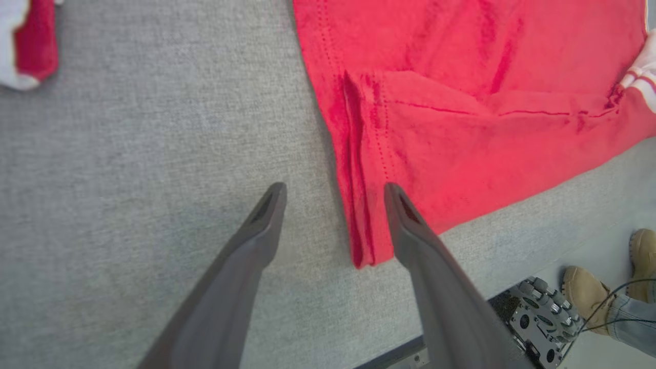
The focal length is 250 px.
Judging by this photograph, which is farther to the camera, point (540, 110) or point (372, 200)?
point (540, 110)

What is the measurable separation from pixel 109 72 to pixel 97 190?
48 mm

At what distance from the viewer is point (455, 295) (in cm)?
6.2

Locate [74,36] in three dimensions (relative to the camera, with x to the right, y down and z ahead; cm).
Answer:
(-10.2, -5.7, 9.5)

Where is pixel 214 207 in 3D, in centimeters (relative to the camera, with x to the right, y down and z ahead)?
(-5.0, 1.4, 11.1)

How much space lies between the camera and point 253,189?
116 millimetres

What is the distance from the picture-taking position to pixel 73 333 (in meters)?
0.095

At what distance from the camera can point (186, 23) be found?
0.108 meters

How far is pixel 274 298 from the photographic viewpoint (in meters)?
0.122

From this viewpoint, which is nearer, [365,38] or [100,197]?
[100,197]

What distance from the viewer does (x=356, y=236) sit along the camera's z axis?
0.424 feet

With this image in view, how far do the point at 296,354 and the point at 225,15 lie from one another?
171 millimetres

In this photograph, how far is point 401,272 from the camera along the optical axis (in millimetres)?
147

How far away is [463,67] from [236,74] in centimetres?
13.2

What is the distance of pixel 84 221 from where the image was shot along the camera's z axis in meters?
0.095

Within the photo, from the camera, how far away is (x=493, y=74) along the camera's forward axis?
6.35 inches

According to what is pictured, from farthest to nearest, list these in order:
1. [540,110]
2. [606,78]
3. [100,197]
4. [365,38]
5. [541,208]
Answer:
1. [606,78]
2. [541,208]
3. [540,110]
4. [365,38]
5. [100,197]

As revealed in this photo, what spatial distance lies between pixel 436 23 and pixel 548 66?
0.358 ft

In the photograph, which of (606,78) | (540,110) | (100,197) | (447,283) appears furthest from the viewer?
(606,78)

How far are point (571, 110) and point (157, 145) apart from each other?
10.47 inches

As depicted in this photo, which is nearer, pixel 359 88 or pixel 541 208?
pixel 359 88

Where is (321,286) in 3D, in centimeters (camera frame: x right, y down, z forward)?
(-0.3, 5.8, 13.0)

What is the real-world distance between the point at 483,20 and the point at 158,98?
19.2 cm
